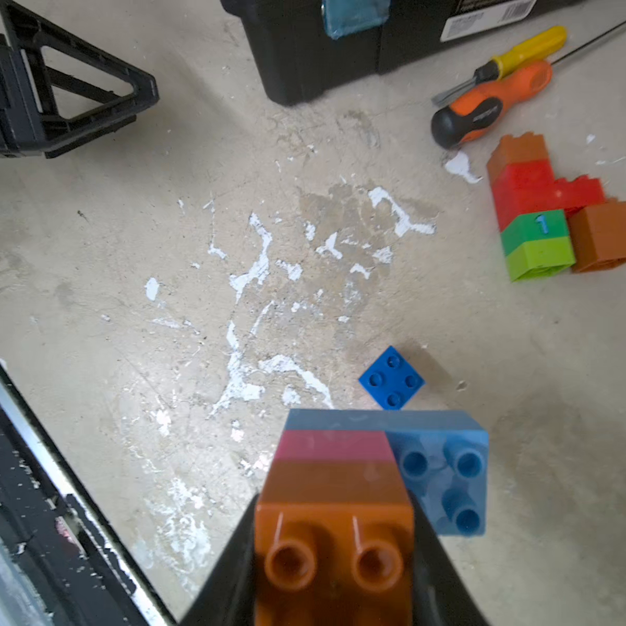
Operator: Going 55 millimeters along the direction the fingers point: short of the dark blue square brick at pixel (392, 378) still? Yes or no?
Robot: Yes.
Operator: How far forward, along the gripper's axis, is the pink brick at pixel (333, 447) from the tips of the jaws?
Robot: 8 millimeters.
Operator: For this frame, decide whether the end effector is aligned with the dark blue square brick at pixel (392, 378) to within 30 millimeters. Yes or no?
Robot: No.
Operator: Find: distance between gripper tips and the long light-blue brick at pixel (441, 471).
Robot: 37 millimeters.
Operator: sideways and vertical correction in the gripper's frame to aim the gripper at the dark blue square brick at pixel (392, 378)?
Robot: 41 millimeters right, then 51 millimeters down.
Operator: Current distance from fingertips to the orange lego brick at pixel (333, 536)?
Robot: 27 millimeters.
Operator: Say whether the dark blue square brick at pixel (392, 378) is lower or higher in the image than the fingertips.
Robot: Higher.
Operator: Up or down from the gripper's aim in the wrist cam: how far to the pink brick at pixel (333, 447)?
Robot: 14 millimeters up.
